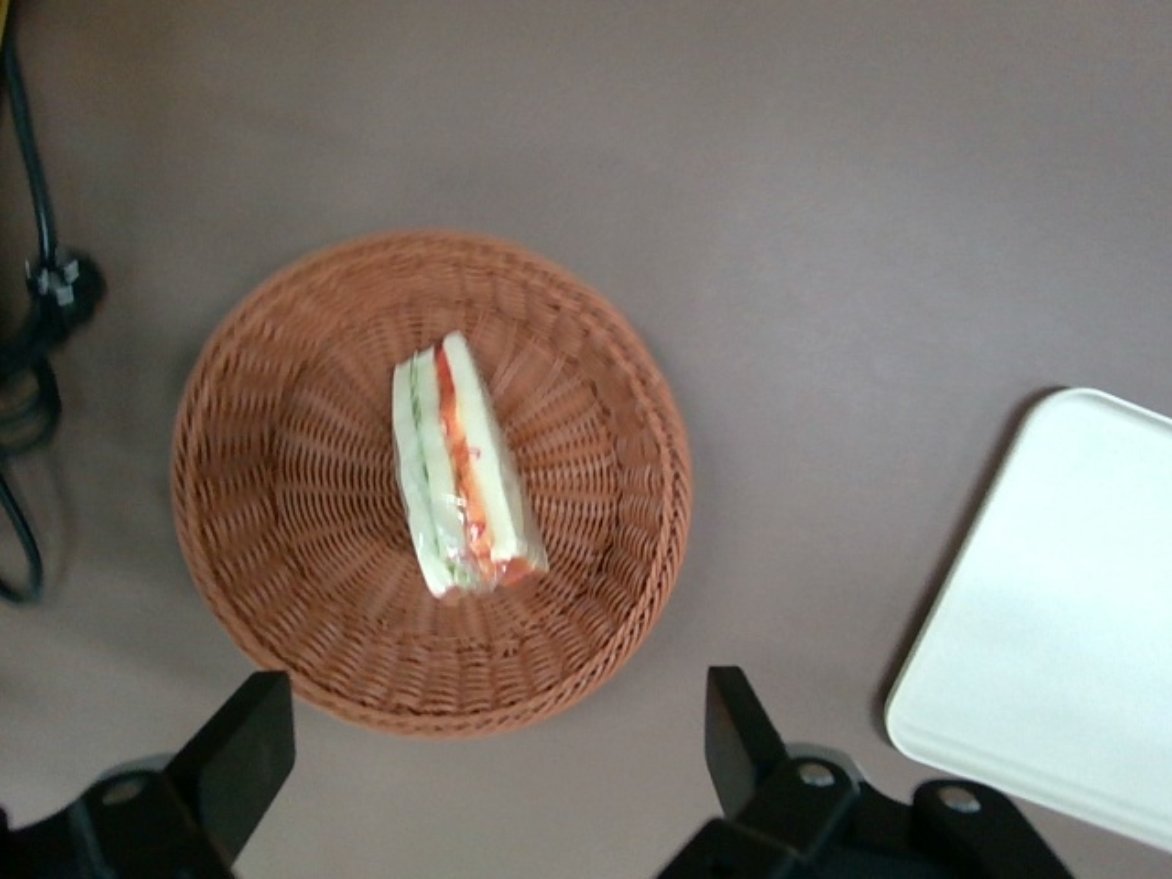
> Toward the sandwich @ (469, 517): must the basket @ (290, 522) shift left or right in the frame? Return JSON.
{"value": "right"}
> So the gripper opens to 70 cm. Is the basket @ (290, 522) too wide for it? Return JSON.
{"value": false}
